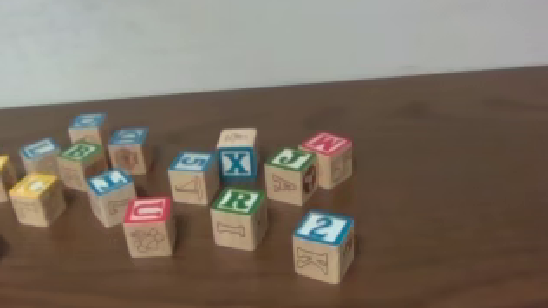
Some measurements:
quick q: point <512, 203> under 20 cm from the cam? No.
Say whether point <458, 38> is located less than 100 cm from the camera that shot this. Yes.
Estimate the camera's range to point <13, 99>. I need it in cm. Tell me briefly. Point <13, 99> sits about 63.5 cm away.
does point <54, 201> sit further than 58 cm away from the lens No.
Need to know if point <120, 255> is further from the camera than point <165, 26>. No.
Where along the depth axis is point <191, 25>, counting from the camera? I need it in cm. Tell me briefly. Somewhere near 59.1 cm.
Compute the norm of the vector from point <54, 201> to point <458, 38>. I need it in cm. Tell me briefly. approx 42.1 cm
